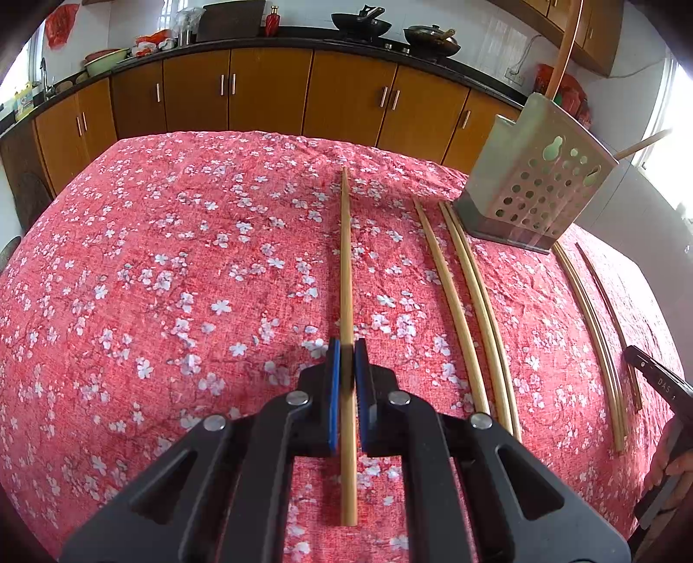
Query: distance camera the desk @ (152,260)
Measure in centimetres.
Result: 13.7
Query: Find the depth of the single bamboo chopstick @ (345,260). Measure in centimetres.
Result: 16.4
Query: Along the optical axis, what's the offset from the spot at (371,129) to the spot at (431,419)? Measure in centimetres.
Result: -107.0
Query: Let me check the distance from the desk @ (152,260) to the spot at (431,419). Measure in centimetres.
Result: 17.2
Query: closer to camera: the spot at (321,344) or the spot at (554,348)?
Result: spot at (321,344)
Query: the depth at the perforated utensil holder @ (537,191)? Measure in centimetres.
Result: 17.5
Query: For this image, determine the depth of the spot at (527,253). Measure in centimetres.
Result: 22.7
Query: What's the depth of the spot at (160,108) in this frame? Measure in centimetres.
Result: 88.2
